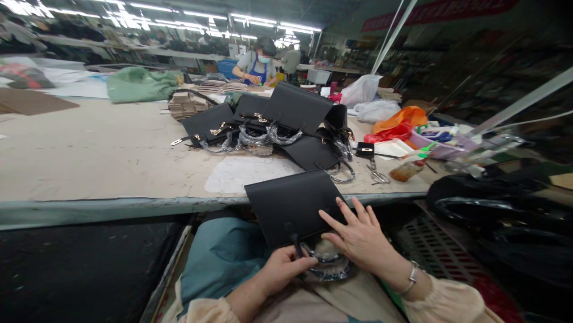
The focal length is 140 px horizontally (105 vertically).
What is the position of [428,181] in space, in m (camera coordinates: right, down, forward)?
(0.626, 0.088, 0.594)

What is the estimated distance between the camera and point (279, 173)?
0.508 m

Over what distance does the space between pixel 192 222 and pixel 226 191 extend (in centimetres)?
20.1

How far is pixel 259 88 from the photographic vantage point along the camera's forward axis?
146.5cm

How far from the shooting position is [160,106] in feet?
2.746

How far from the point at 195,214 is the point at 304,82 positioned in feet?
18.474

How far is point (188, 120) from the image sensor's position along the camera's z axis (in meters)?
0.598

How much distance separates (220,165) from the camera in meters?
0.512

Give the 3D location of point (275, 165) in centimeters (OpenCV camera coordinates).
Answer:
(-2.9, -0.3, 54.9)

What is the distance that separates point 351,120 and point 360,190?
0.810 meters

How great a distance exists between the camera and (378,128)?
0.832 meters

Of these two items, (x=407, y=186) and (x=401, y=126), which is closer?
(x=407, y=186)

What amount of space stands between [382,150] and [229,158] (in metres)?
0.756

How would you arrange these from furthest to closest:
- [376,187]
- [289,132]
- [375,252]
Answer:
[289,132], [376,187], [375,252]

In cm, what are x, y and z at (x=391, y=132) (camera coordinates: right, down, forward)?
(60.1, -24.5, 76.4)

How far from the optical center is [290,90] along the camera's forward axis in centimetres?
50.4

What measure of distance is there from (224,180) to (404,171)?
0.656 metres

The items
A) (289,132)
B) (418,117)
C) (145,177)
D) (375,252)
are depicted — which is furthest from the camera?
(418,117)

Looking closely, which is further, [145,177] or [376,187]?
[376,187]

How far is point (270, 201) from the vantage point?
0.328 metres

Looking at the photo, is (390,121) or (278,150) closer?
(278,150)

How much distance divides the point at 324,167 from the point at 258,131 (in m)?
0.356

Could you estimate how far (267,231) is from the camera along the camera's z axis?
0.298 m
